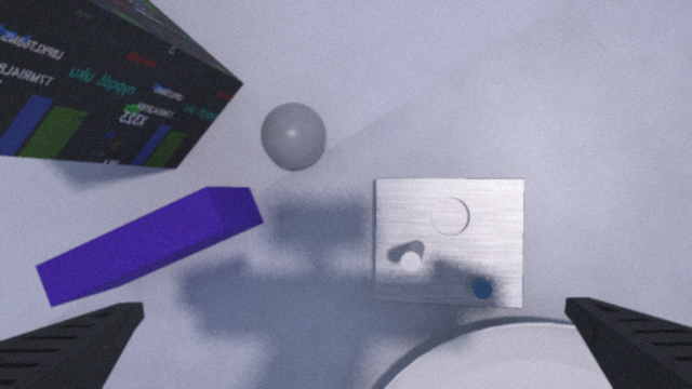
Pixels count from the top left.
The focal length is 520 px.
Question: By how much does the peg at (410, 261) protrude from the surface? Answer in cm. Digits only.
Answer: 5.8

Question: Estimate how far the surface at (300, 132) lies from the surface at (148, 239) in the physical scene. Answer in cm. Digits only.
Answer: 10.2

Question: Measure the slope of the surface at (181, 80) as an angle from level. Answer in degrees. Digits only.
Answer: 90

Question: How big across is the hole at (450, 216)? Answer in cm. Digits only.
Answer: 2.2

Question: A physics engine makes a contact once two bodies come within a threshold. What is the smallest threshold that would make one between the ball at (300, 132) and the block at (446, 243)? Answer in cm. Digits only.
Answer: 3.7

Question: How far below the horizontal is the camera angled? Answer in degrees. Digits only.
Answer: 80

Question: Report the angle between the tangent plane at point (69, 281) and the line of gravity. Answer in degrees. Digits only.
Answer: 90

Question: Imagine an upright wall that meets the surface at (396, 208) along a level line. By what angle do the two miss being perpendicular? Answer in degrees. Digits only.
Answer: 0

